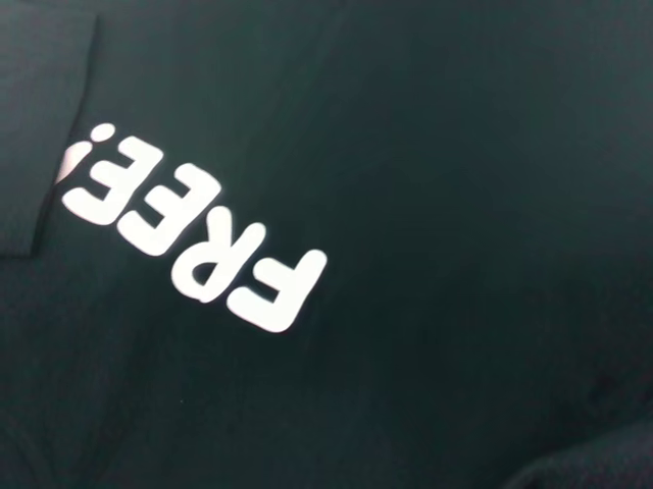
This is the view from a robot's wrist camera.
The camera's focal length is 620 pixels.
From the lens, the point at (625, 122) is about 31 cm away.
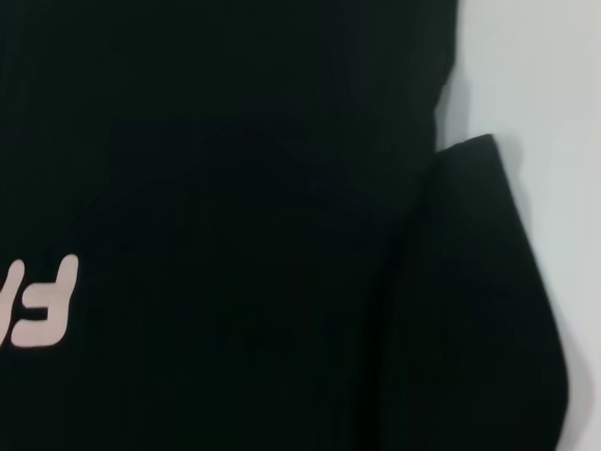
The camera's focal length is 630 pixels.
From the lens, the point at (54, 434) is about 29 cm away.
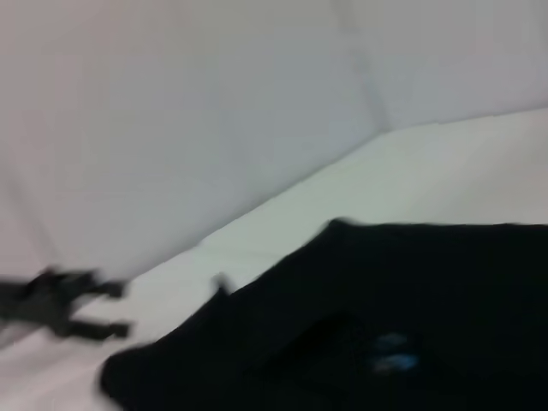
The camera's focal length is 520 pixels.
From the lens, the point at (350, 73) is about 116 cm away.
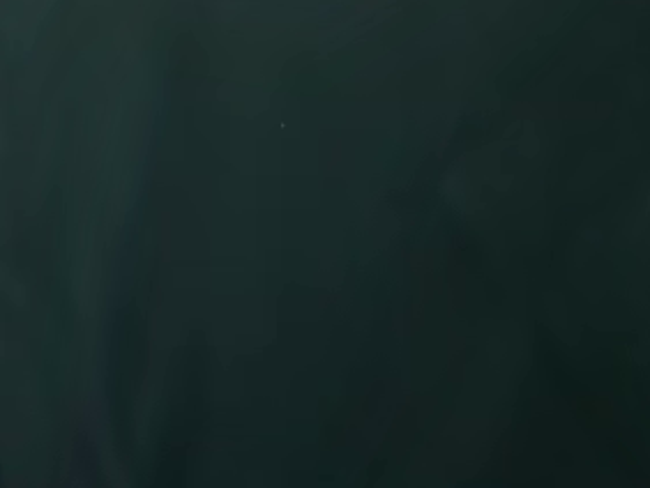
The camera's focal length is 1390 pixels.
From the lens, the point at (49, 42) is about 32 cm away.
